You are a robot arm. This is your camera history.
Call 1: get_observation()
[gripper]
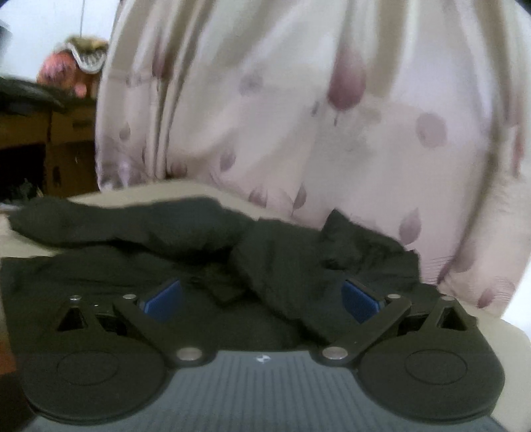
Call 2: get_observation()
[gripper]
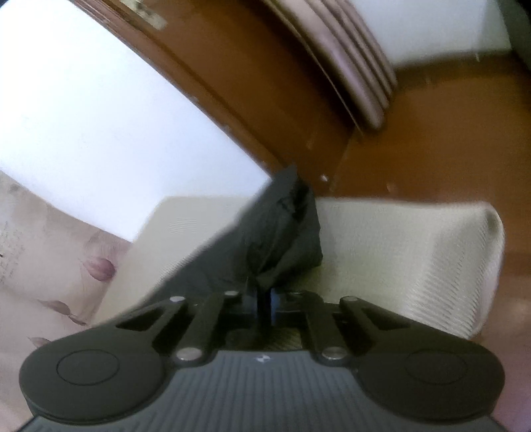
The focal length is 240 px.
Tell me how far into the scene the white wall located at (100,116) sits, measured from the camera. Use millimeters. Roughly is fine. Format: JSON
{"answer_mm": 476}
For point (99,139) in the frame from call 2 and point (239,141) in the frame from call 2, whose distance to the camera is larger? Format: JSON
{"answer": "point (239,141) in the frame from call 2"}
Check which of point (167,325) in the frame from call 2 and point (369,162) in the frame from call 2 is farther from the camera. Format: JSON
{"answer": "point (369,162) in the frame from call 2"}
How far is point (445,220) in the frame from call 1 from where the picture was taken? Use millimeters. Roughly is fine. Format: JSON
{"answer_mm": 461}
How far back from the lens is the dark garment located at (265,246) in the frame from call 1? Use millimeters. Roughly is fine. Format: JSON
{"answer_mm": 318}
